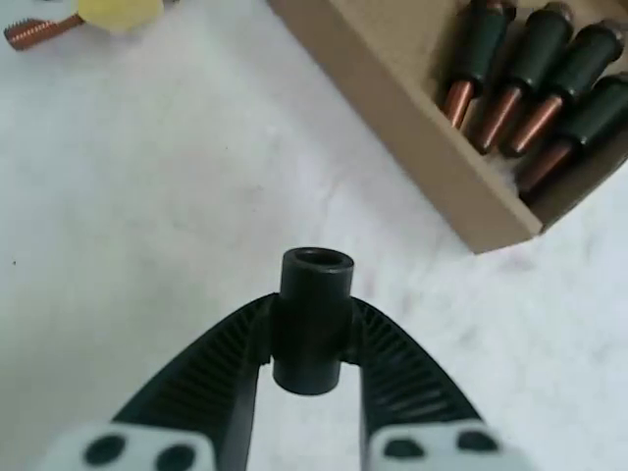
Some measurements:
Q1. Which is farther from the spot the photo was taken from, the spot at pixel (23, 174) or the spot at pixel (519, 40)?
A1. The spot at pixel (519, 40).

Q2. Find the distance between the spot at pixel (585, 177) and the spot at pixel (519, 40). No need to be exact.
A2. 0.08 m.

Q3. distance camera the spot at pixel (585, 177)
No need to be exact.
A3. 0.18 m.

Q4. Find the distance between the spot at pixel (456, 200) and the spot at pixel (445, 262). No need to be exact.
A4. 0.03 m.

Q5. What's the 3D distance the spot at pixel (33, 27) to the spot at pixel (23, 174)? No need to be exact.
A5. 0.06 m.

